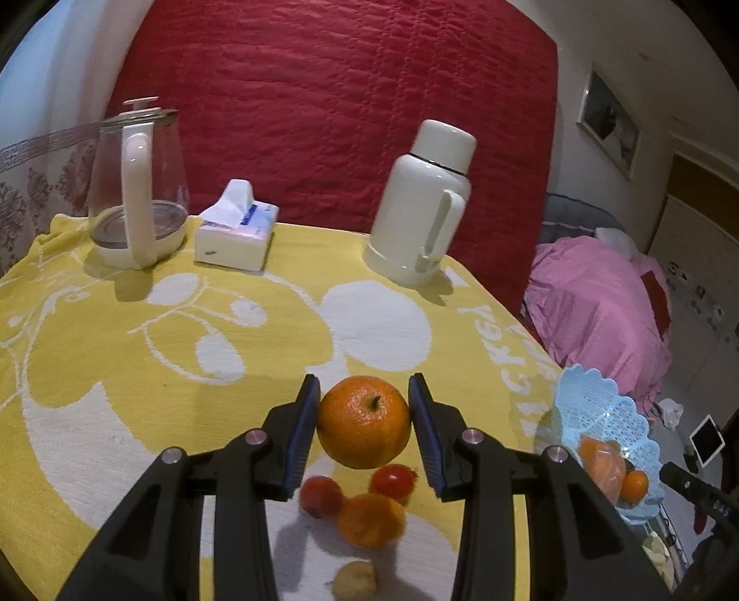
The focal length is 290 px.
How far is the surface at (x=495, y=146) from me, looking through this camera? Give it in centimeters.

95.4 centimeters

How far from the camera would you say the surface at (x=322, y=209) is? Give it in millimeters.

856 millimeters

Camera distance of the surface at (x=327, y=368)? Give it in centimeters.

25.8 centimeters

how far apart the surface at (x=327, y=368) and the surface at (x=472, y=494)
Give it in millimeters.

211 millimeters

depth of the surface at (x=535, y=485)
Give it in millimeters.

63 millimeters

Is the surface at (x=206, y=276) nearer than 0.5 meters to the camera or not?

yep

